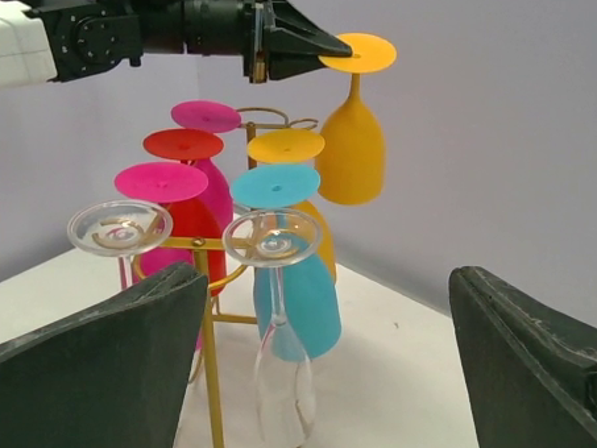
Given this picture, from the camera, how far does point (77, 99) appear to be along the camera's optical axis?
83.6cm

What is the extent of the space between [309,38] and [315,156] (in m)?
0.106

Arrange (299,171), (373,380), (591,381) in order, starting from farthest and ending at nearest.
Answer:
(373,380) → (299,171) → (591,381)

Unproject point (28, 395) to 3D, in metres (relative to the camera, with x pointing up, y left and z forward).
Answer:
(-0.022, 0.034, 0.069)

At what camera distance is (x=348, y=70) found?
1.500 ft

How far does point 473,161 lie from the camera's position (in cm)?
71.0

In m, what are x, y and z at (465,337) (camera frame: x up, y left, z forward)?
(-0.030, -0.044, 0.133)

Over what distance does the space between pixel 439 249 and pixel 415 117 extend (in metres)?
0.215

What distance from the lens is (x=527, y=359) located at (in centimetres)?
9.1

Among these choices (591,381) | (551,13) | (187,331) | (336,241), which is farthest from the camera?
(336,241)

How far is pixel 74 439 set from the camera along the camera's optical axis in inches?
3.15

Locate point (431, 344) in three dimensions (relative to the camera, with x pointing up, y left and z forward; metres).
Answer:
(-0.177, -0.196, 0.753)

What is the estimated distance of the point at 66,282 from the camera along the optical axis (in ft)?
2.745

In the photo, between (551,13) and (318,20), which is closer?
(551,13)

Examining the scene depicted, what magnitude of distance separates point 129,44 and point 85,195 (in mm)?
531

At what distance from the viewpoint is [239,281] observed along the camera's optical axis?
853 mm

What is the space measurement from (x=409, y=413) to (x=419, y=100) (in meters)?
0.422

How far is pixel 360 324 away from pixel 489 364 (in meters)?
0.683

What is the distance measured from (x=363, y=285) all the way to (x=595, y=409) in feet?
2.622

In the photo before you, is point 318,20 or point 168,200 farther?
point 318,20

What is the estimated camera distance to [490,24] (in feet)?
2.024

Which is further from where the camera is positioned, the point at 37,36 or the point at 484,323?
the point at 37,36

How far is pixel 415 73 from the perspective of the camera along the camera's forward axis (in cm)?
71.1
